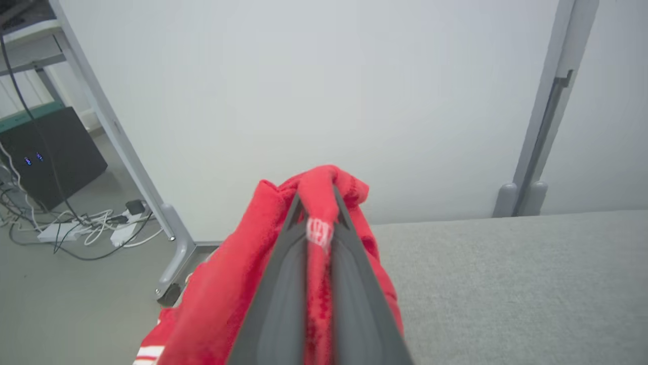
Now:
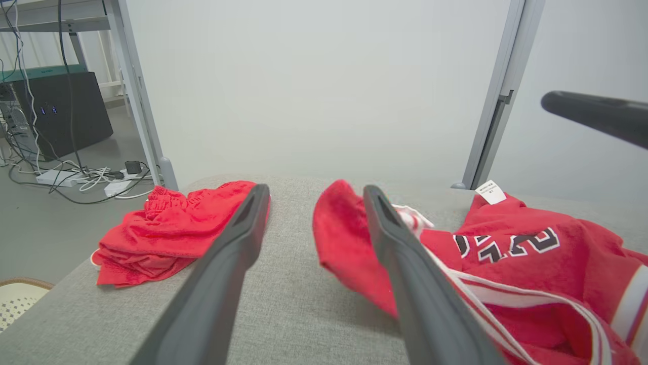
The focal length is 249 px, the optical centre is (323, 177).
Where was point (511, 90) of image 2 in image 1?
[570, 70]
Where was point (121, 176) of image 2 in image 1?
[125, 220]
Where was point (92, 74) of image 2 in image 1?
[69, 109]
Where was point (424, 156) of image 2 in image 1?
[467, 161]
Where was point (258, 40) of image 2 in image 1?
[247, 57]
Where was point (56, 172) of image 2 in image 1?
[57, 226]
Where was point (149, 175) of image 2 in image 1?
[153, 212]
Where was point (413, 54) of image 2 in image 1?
[445, 43]
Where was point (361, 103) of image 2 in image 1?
[385, 112]
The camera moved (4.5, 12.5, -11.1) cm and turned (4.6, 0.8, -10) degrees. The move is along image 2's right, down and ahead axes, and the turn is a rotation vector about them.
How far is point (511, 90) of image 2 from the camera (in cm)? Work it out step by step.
Same point in image 1: (570, 70)
Lens distortion: too large to triangulate
Depth by eye ≈ 59.2 cm
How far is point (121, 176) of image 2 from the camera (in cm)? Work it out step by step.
Same point in image 1: (125, 220)
Lens distortion: small
Without the rotation = (125, 220) rotated by (-4.6, -0.8, 10) degrees = (111, 205)
Disparity in y = 205 - 176 = 29 px
Pixels from centre = 205 - 177 = 28 px
Depth = (focal length * move down - pixels from centre * move ahead) / disparity = (249 * 12.5 - 28 * (-11.1)) / 29 = (3112.5 - (-310.8)) / 29 = 3423.3 / 29 = 118.0 cm
